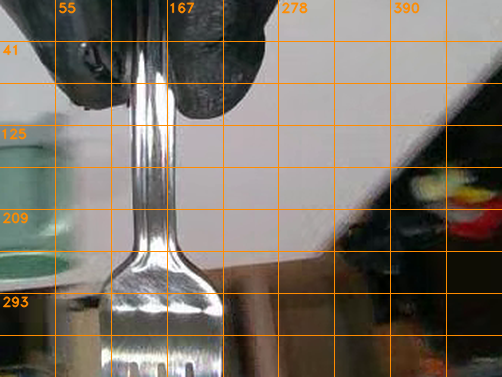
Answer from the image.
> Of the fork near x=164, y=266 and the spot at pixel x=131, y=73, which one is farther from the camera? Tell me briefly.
It would be the fork near x=164, y=266.
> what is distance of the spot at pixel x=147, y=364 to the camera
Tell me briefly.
12.2 centimetres from the camera.
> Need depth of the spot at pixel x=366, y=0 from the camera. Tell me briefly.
Approximately 31.1 centimetres.
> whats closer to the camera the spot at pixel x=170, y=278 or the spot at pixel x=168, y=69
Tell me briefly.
Looks like the spot at pixel x=168, y=69.
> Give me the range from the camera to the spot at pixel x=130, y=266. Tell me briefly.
Its depth is about 11.4 centimetres.
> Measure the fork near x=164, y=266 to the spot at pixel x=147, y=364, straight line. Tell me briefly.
I get 2.3 centimetres.
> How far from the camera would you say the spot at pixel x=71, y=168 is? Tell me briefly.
It's 42.2 centimetres away.
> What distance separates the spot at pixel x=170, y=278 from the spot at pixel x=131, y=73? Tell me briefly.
Around 4.6 centimetres.
